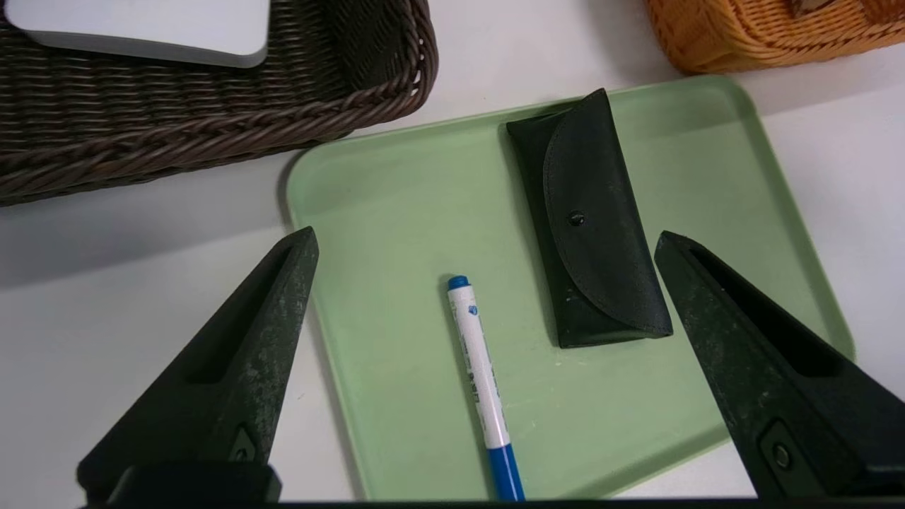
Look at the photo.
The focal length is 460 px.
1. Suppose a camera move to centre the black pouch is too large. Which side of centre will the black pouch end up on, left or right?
left
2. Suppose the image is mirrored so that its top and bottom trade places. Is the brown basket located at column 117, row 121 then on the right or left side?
left
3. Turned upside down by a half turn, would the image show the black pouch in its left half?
yes
